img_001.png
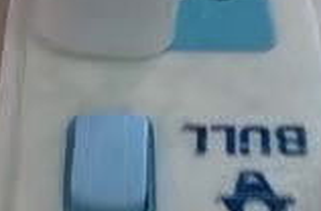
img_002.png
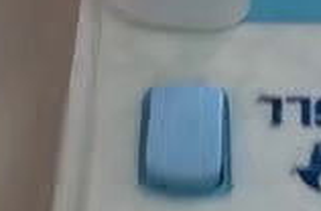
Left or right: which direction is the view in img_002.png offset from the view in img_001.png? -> Left
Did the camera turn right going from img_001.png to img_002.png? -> No
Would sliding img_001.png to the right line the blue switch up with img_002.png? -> Yes
